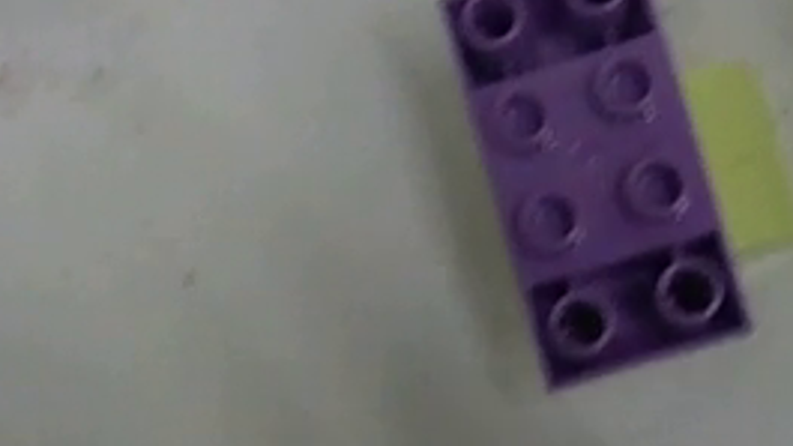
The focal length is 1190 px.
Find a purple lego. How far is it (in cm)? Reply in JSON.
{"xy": [614, 234], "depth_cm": 17.1}
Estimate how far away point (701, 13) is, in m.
0.212
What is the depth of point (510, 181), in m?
0.174
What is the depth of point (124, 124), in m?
0.226
